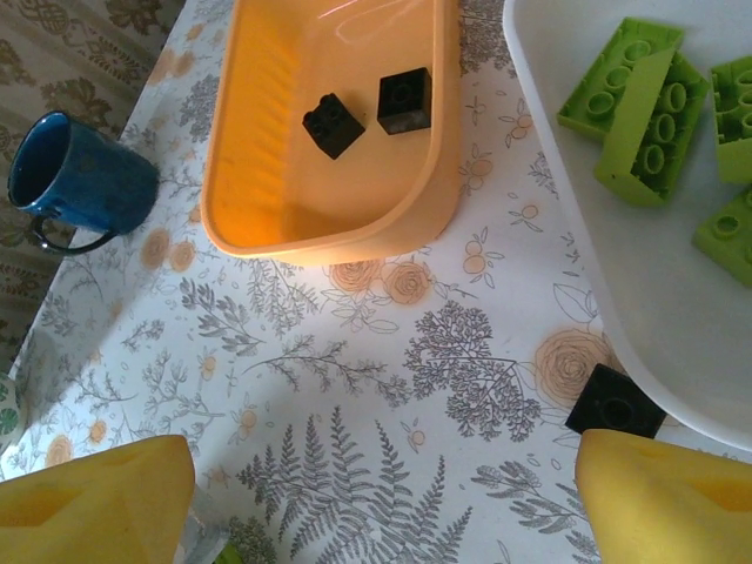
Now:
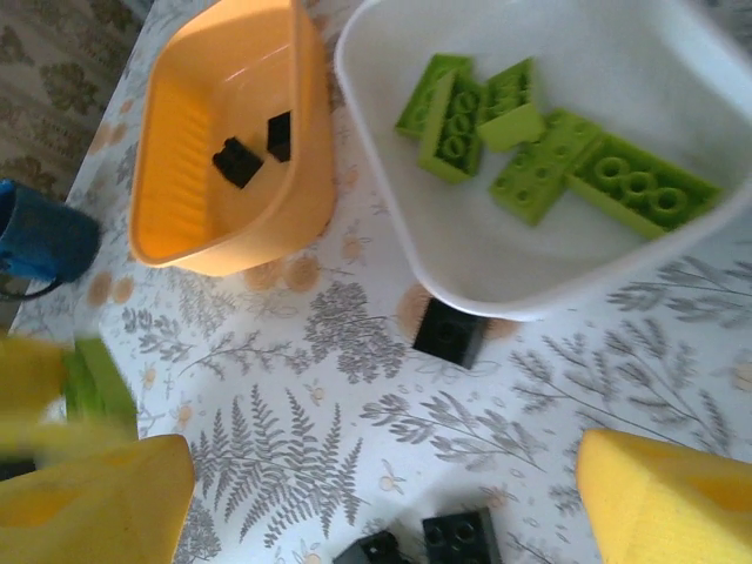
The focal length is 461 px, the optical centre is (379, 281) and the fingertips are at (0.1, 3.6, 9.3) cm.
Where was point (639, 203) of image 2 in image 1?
out of view
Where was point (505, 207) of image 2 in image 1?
[716, 256]
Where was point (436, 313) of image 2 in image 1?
[607, 385]
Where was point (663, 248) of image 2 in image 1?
out of view
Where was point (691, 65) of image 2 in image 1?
out of view
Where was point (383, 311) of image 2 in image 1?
[513, 354]
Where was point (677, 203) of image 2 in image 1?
out of view
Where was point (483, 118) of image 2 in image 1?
[705, 124]
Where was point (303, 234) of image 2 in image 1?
[419, 238]
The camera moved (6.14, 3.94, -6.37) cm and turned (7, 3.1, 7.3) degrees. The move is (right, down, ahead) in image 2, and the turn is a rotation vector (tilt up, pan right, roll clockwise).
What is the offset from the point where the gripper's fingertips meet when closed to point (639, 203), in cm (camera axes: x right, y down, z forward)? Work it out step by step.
In image 1: out of view, so can't triangulate
Estimated depth: about 22.9 cm
Right of the camera: about 13.1 cm
Down from the camera: about -3.9 cm
Offset = (right, down, depth) - fingertips = (13.1, -3.9, 22.9) - (0.1, 3.6, 9.3) = (13.0, -7.5, 13.6) cm
Would the fingertips close on that exact spot? no
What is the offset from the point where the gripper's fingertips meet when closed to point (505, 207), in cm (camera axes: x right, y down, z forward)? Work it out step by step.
In image 1: (716, 256)
Lens distortion: small
Without the rotation = (716, 256) rotated by (-7, -3.1, -7.3) degrees = (676, 273)
Parallax in x = 676 - 505 = 171 px
Pixels from centre = 676 - 379 = 297 px
Depth = (focal length * move right - pixels from centre * move ahead) / parallax = (461 * 6.14 - 297 * (-6.37)) / 171 = (2830.54 - (-1891.89)) / 171 = 4722.43 / 171 = 27.6 cm
Right of the camera = (x - centre x) * depth / focal length = (505 - 379) * 27.6 / 461 = 7.5 cm
Down from the camera = (y - centre y) * depth / focal length = (207 - 281) * 27.6 / 461 = -4.4 cm
Offset = (right, down, depth) - fingertips = (7.5, -4.4, 27.6) - (0.1, 3.6, 9.3) = (7.4, -8.0, 18.3) cm
Would the fingertips close on that exact spot? no
